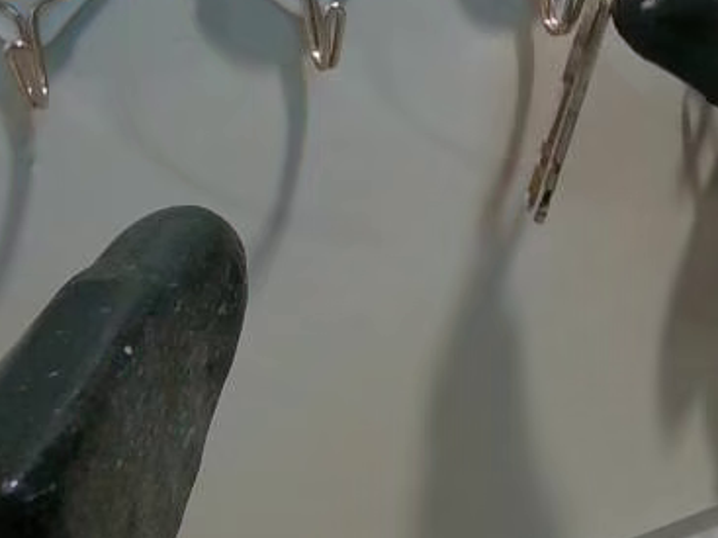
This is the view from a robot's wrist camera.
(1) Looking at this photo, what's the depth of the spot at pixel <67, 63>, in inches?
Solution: It's about 6.6 inches away.
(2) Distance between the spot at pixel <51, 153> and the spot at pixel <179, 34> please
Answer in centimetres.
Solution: Approximately 3.7 centimetres.
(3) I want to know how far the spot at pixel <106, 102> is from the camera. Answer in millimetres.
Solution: Maybe 171 millimetres.
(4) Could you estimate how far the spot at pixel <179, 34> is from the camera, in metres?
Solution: That's 0.171 metres.
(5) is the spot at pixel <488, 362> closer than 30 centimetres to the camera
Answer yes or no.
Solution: Yes
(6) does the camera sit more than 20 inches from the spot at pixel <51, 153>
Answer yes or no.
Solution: No
